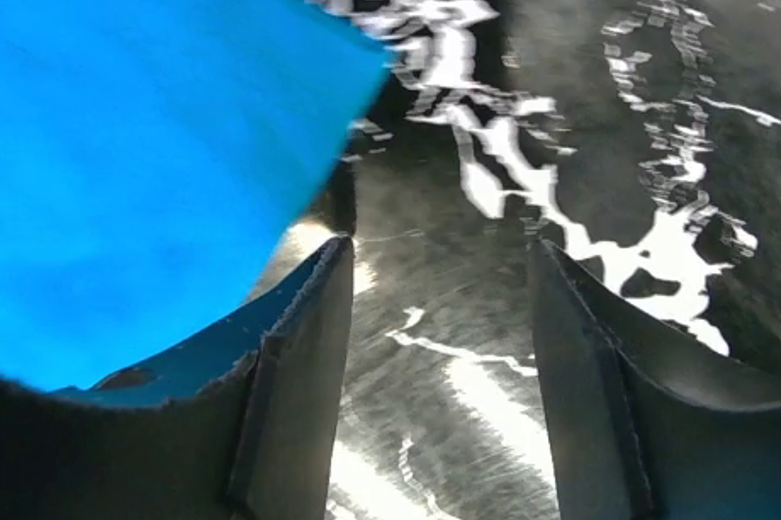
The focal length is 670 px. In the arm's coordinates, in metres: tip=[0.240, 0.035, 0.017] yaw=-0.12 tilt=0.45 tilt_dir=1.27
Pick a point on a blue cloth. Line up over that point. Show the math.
Blue cloth: at (124, 111)
Going straight down, the gripper lands at: (435, 231)
Offset right in the picture: about -0.064 m
Offset up in the picture: about 0.035 m
Picture right, in the arm's axes = (cos(yaw), sin(yaw)) = (cos(-0.12), sin(-0.12)) = (0.993, -0.120)
Picture up, in the arm's axes = (-sin(yaw), cos(yaw)) = (0.120, 0.993)
Move = offset right * picture right + offset up * picture up = -0.064 * (0.993, -0.120) + 0.035 * (0.120, 0.993) = (-0.059, 0.042) m
New position = tip + move = (0.240, 0.035) + (-0.059, 0.042) = (0.181, 0.077) m
Distance to move = sqrt((-0.059)^2 + 0.042^2) = 0.072 m
Lined up before the move (within 0.02 m)? 0.072 >= 0.02, so no
